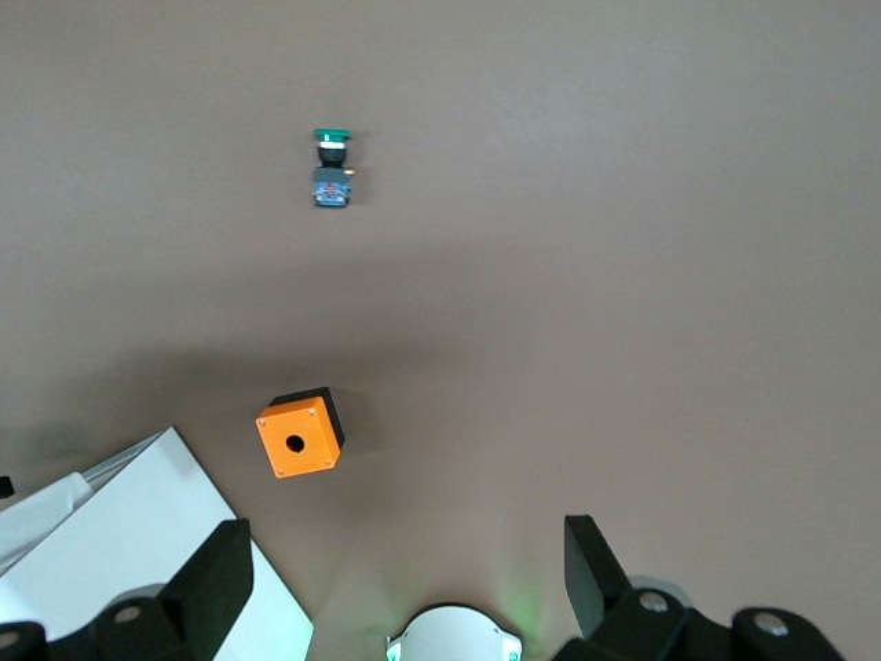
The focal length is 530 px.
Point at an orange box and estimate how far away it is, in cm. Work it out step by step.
Pixel: (300, 433)
Endpoints: (264, 442), (338, 424)
Size in pixels = √((338 − 264)² + (442 − 424)²) = 76 px
Real size ≈ 8.7 cm
Distance = focal length × real size / size in pixels = 530 × 8.7 / 76 = 60.7 cm
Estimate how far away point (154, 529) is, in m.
0.564
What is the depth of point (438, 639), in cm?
69.2
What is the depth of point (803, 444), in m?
0.648
